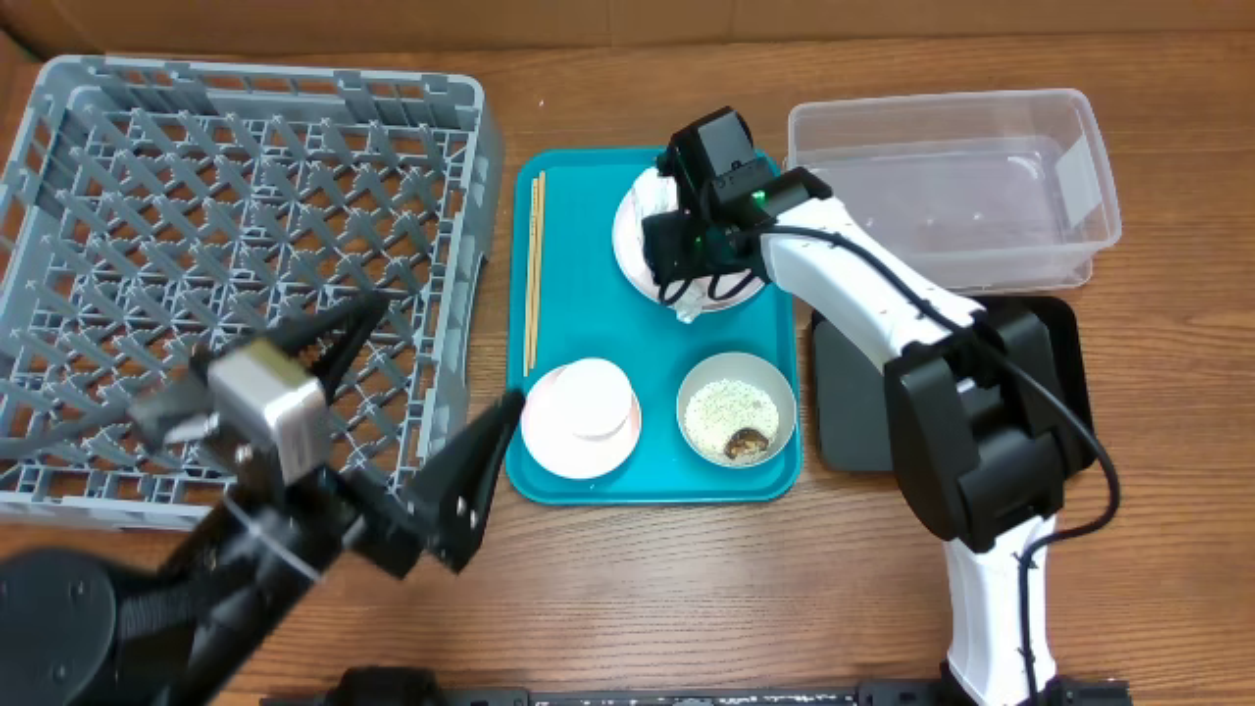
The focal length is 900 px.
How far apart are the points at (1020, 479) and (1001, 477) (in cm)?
1.3
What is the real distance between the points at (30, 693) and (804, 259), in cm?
49.3
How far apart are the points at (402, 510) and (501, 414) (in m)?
0.07
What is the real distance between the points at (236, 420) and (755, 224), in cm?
38.9
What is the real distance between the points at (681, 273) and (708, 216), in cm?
7.0
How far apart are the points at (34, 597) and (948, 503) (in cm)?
44.5
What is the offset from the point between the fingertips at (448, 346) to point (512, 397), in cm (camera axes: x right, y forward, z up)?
3.6, -2.9, -2.4
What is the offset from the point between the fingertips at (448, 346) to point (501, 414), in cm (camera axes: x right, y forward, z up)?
3.1, -3.3, -3.2
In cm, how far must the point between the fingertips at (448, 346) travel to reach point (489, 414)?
5.7
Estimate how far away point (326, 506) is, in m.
0.38
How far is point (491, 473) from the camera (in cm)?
42.6
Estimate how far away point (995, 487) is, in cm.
52.5
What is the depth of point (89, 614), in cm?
30.3
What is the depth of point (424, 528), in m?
0.39
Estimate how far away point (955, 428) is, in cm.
51.2
